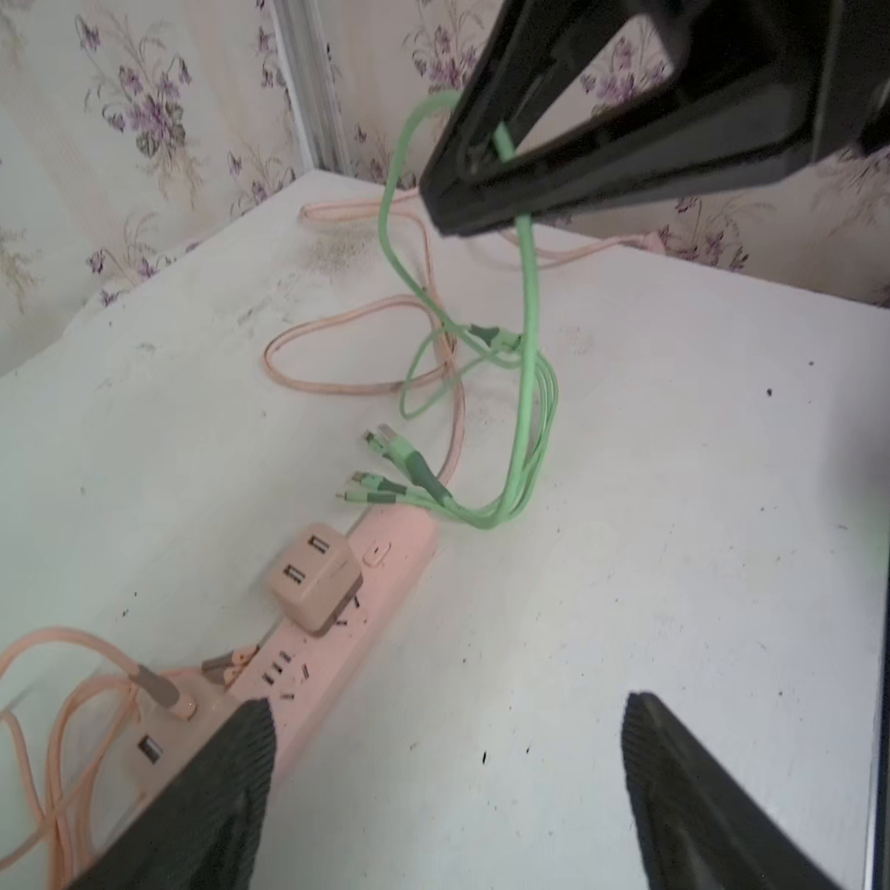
| the beige plug adapter near <315, 576> lateral position vs fingertips | Left: 6.9 centimetres. |
| remaining gripper advance to the beige plug adapter near <315, 576> | 13.1 centimetres. |
| lateral correction for the pink power strip near <300, 669> | Left: 8.1 centimetres. |
| forward reach from the gripper tips to the pink power strip near <300, 669> | 12.4 centimetres. |
